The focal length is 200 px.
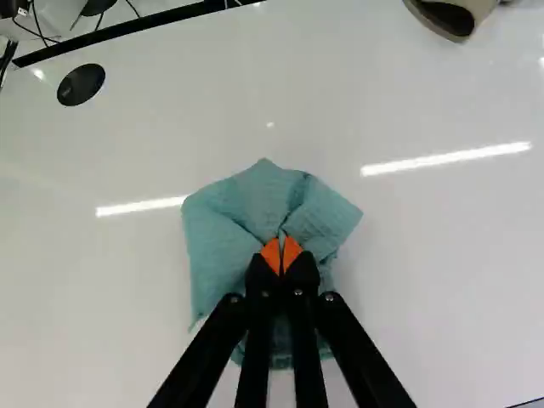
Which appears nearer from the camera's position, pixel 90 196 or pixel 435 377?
pixel 435 377

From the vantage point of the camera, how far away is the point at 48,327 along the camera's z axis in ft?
0.691

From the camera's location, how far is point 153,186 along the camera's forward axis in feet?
0.817

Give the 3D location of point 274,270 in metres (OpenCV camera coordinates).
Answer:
(-0.003, 0.040, 0.137)

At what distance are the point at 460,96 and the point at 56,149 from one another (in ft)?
1.781

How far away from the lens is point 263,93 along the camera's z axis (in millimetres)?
274

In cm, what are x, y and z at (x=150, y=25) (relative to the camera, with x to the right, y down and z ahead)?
(-22.1, -32.2, 34.1)

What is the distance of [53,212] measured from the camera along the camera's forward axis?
25.1cm

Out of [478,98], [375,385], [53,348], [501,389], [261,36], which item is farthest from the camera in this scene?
[261,36]

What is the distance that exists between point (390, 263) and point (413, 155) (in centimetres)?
12.6

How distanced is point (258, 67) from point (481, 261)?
0.351 m

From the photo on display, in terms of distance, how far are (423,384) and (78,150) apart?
0.476m

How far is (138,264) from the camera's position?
0.223 metres

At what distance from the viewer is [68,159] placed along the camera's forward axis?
27.3 centimetres

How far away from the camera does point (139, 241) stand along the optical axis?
0.754 feet

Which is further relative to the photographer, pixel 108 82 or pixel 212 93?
pixel 108 82

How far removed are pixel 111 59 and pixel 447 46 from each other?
507 millimetres

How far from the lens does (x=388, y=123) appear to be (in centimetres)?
24.3

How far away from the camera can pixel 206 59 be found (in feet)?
0.987

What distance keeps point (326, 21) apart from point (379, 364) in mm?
414

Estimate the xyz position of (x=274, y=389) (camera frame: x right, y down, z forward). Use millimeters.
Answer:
(-4, 158, 178)

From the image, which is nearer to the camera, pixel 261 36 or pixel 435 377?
pixel 435 377

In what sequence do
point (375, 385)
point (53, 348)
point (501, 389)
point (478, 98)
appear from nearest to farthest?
point (375, 385) → point (501, 389) → point (53, 348) → point (478, 98)
